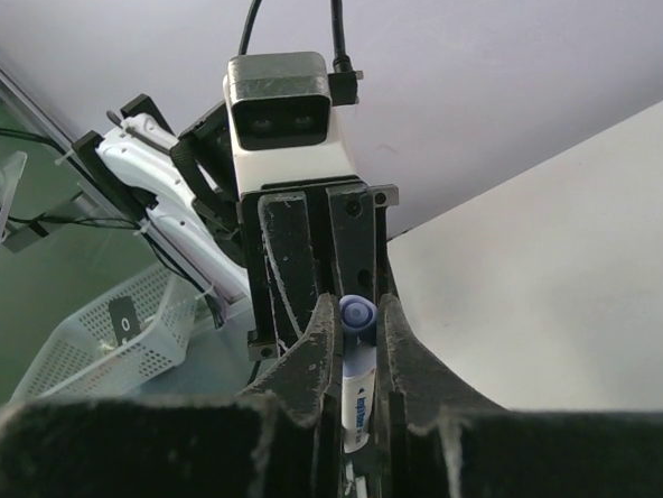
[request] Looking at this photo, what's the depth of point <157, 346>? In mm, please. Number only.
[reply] 825
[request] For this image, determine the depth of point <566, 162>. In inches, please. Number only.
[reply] 27.8
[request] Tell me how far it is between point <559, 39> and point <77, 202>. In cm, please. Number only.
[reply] 78.6
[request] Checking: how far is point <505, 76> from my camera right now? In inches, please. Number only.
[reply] 28.1
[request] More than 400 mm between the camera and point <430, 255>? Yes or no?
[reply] Yes.
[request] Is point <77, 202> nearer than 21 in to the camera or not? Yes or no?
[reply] No.
